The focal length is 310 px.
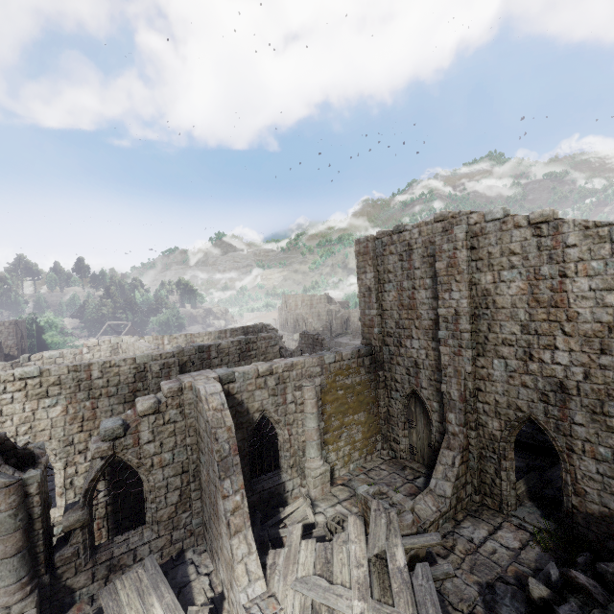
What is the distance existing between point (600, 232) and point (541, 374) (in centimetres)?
483

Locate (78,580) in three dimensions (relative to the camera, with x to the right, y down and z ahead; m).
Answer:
(-6.95, 8.32, 9.33)

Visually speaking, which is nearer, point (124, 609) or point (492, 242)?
point (124, 609)

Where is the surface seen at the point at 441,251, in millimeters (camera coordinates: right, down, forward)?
(5687, -2328, 12953)

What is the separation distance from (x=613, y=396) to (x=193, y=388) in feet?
43.8

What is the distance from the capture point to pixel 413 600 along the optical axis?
7105 mm

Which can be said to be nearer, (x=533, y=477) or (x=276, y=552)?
(x=276, y=552)

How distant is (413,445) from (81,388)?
612 inches

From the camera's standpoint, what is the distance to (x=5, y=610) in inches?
311

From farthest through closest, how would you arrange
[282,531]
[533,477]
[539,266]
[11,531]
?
[533,477]
[282,531]
[539,266]
[11,531]

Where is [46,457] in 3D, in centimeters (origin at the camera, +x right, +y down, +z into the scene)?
(-815, 470, 961)

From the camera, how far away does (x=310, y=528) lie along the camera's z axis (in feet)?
38.1

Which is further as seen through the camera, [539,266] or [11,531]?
[539,266]

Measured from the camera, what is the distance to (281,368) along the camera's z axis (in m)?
13.4

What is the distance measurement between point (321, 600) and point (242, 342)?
1128cm

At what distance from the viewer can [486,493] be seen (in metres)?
12.5

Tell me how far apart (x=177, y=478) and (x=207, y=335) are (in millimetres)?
15308

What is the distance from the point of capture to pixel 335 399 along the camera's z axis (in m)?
15.0

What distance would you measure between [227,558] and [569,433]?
1135 centimetres

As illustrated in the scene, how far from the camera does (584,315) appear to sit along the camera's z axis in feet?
31.4

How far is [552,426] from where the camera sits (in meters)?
10.5

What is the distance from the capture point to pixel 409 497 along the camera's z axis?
13.2m

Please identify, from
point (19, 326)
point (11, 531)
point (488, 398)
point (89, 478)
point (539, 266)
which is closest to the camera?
point (11, 531)
